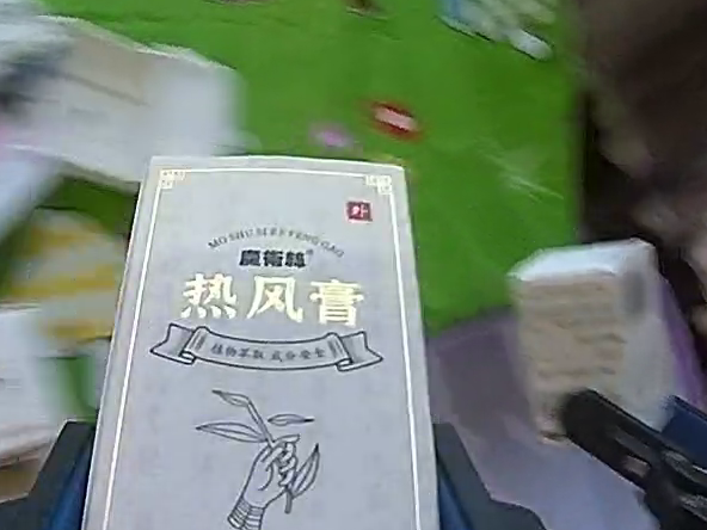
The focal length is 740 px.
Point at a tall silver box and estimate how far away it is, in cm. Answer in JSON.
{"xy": [264, 523], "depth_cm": 9.8}
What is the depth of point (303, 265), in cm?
12.4
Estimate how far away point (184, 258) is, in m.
0.122
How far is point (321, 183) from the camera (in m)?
0.133
